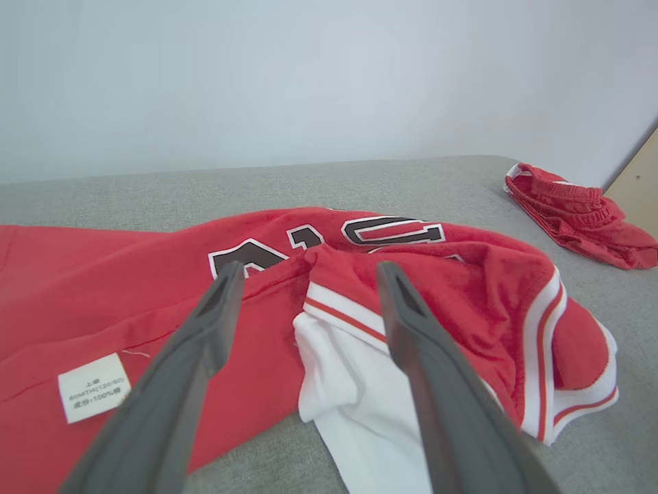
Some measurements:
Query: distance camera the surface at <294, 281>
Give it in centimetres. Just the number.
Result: 20.7
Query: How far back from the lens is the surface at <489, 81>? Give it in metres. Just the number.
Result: 0.653
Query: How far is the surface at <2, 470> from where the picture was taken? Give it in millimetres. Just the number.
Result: 114
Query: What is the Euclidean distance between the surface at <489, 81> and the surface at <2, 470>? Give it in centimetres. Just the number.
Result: 80.3
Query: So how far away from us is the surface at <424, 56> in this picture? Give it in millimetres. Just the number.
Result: 551
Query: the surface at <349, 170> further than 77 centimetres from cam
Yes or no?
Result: No.
